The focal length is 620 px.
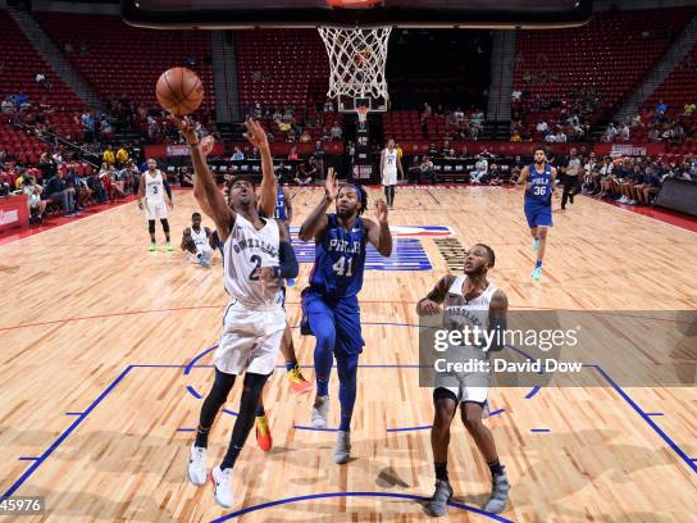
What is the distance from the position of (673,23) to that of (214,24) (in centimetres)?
2641

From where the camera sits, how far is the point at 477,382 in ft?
12.4

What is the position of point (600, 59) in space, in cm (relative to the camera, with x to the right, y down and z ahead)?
(1198, -961, 2962)

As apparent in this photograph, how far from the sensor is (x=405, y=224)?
14805 mm

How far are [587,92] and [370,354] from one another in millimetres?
25583

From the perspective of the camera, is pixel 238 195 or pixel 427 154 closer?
pixel 238 195

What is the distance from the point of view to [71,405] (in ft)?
17.6

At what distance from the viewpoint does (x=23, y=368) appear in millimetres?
6238

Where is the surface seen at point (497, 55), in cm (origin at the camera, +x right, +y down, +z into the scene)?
(723, -996, 3016)

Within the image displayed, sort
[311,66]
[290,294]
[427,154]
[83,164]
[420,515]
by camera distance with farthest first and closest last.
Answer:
[311,66], [427,154], [83,164], [290,294], [420,515]

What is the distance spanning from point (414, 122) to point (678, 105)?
1097 centimetres

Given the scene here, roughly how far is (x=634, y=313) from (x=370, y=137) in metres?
20.4

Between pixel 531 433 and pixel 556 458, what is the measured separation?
390mm

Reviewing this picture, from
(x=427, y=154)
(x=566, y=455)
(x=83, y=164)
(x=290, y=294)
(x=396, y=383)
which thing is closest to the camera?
(x=566, y=455)

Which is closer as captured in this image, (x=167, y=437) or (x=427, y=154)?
(x=167, y=437)

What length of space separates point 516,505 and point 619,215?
13.9 meters

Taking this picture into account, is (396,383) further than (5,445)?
Yes

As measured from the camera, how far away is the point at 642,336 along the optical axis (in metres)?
7.09

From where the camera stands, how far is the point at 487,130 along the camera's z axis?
2811cm

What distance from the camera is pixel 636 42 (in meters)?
29.7

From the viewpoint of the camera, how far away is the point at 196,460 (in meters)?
3.95

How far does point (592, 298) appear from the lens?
8.62 meters

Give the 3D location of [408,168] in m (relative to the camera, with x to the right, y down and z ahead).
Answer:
(2.40, -3.74, 25.03)
